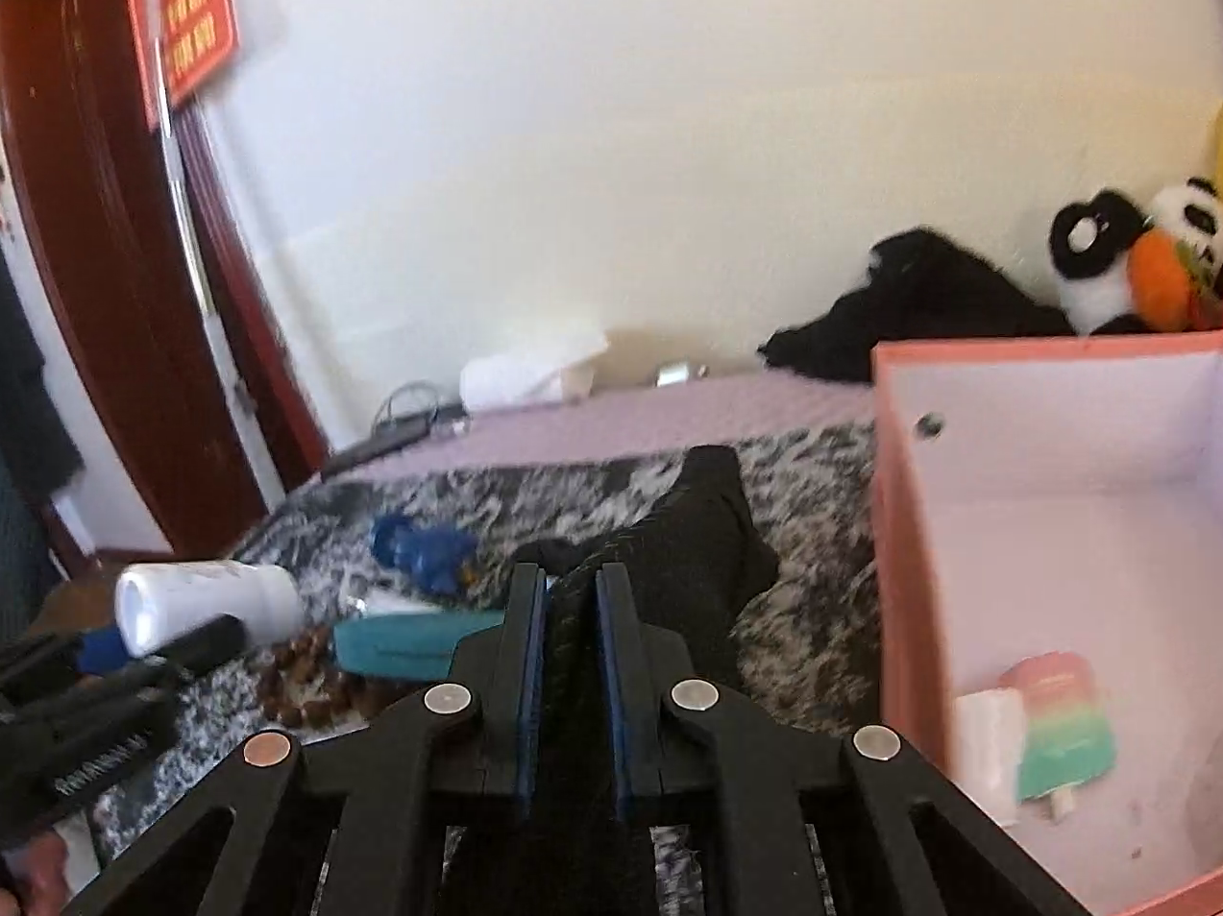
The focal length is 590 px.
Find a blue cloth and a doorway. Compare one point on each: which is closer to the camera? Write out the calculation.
Blue cloth: at (423, 549), depth ~ 46.4 cm
Doorway: at (101, 260), depth ~ 131.6 cm
Depths: 46.4 < 131.6
Closer: blue cloth
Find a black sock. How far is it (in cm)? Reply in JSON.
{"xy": [701, 539], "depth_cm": 16.3}
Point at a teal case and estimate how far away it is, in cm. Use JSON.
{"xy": [410, 640], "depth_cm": 33.6}
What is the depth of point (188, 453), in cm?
166.2
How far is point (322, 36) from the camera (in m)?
0.675
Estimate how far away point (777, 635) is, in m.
0.324
